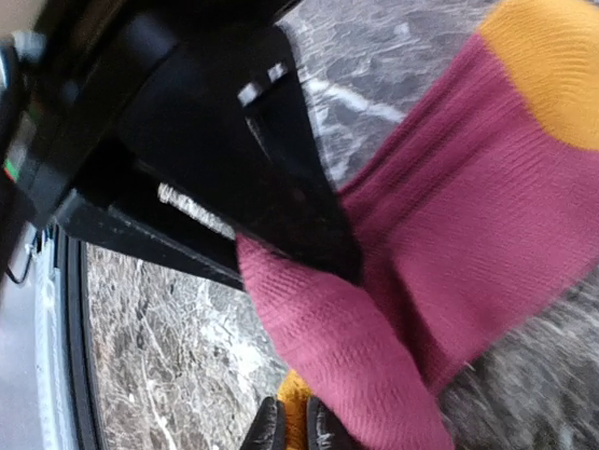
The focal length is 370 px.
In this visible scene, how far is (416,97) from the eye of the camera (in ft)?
0.411

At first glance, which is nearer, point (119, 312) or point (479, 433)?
point (479, 433)

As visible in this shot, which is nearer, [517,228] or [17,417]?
[517,228]

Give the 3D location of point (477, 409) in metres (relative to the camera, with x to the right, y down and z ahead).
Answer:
(0.048, 0.049, 0.083)

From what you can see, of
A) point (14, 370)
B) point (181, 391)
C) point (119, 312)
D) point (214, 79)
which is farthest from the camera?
point (14, 370)

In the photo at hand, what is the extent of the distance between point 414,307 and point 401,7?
131 millimetres

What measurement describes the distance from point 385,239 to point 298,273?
0.105ft

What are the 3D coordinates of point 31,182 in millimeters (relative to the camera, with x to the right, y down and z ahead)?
(-63, -10, 70)

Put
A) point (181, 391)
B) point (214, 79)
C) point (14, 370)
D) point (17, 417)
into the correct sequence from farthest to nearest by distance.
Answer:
point (14, 370)
point (17, 417)
point (181, 391)
point (214, 79)

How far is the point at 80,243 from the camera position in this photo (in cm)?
27.4

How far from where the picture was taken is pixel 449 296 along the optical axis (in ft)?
0.290

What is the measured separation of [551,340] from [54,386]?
319mm

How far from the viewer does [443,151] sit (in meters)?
0.099

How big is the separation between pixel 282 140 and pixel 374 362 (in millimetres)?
65

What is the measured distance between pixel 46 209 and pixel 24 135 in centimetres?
2.0

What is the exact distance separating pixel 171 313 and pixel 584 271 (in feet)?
0.553

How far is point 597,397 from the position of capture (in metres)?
0.065

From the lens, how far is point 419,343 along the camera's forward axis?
9.0cm

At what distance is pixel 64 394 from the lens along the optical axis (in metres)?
0.222

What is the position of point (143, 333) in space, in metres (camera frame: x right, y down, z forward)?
(-0.083, 0.058, 0.179)

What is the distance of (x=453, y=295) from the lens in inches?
3.47

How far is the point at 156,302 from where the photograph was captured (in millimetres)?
180

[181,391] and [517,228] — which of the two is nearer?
[517,228]
